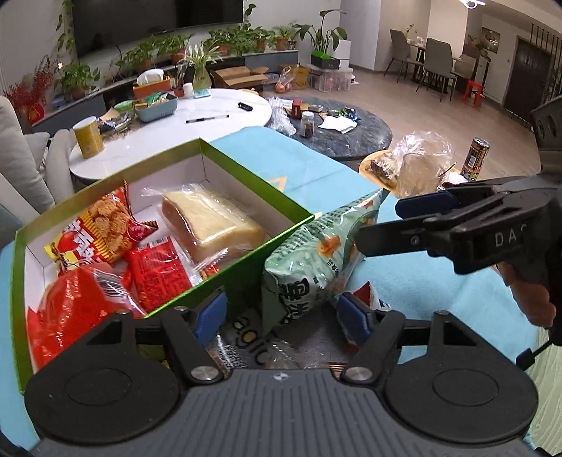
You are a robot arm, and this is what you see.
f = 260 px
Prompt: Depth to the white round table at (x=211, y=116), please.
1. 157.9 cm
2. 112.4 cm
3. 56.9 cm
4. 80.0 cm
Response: 4

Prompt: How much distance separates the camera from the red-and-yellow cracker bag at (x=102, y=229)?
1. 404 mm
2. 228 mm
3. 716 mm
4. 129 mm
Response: 2

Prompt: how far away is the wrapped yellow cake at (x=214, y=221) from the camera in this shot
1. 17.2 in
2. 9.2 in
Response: 2

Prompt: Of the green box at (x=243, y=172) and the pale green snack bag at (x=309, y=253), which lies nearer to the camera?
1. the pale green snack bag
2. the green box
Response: 1

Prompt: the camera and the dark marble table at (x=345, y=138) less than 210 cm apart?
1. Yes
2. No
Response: 1

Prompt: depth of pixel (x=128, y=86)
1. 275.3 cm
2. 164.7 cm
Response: 2

